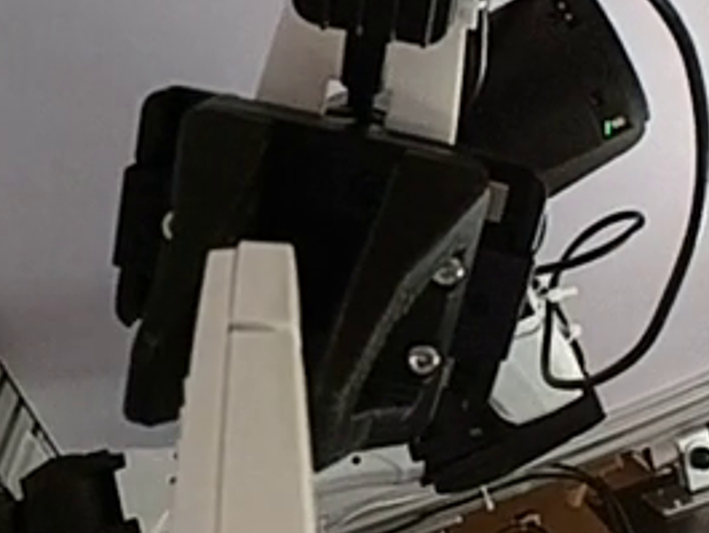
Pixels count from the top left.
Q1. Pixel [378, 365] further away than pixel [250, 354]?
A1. Yes.

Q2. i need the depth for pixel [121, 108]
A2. 0.670 m.

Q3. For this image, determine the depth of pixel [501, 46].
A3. 0.278 m.

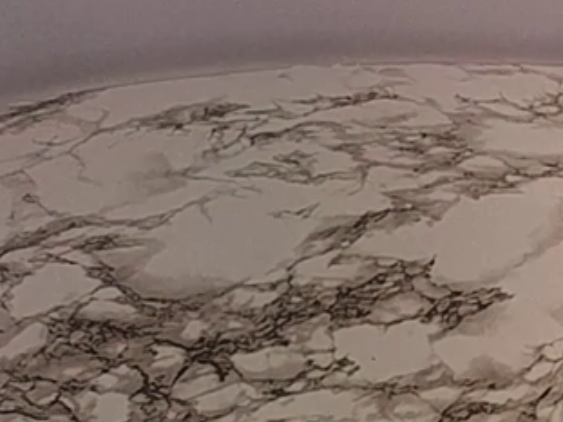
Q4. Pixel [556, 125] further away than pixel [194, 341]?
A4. Yes.

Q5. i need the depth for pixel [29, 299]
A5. 0.353 m.

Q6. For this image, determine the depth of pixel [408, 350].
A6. 0.336 m.

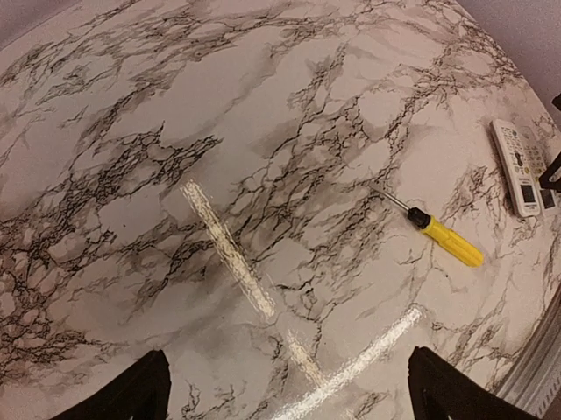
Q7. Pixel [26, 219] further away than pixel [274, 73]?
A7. No.

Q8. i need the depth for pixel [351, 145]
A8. 0.272 m.

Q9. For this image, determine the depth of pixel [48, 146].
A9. 0.219 m.

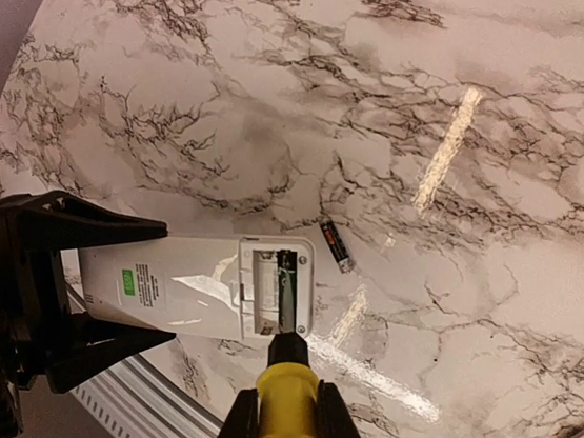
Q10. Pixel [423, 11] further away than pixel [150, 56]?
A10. No.

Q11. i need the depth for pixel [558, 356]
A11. 0.210 m.

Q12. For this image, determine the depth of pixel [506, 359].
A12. 0.223 m.

